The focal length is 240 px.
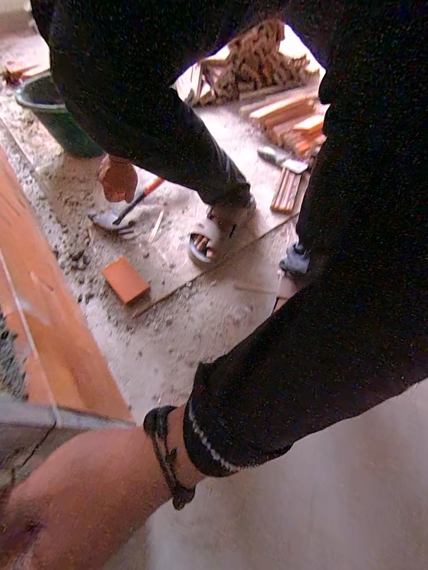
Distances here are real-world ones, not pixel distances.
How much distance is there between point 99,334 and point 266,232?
1.517ft

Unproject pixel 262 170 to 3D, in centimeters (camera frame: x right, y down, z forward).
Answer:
(15.6, -36.5, 77.8)

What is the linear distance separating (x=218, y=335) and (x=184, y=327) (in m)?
0.072

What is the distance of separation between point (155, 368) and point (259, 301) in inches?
9.97

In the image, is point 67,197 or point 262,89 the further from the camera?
point 262,89

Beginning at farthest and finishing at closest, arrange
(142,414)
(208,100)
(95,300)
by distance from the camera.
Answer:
(208,100), (95,300), (142,414)

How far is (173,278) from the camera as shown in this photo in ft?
1.836

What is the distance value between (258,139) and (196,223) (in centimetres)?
46.8

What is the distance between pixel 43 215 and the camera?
0.683m

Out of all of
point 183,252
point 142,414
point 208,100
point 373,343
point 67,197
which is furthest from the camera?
point 208,100

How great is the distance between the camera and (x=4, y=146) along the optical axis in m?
0.847

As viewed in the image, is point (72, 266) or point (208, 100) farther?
point (208, 100)

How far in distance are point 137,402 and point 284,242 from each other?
1.587 feet

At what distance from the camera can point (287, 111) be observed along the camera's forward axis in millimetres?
823

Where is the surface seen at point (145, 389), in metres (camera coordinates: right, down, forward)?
(-0.123, 0.189, 0.441)

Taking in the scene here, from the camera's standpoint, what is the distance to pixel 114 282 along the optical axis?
0.532 m

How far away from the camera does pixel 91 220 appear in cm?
64.1

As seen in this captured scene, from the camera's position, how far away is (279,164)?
30.17 inches

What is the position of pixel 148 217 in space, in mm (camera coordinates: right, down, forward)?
(-178, -185, 667)

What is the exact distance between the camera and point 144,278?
1.811 feet

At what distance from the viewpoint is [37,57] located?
123.6 centimetres

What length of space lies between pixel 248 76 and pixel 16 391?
1.250m

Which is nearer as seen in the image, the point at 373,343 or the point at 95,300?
the point at 373,343
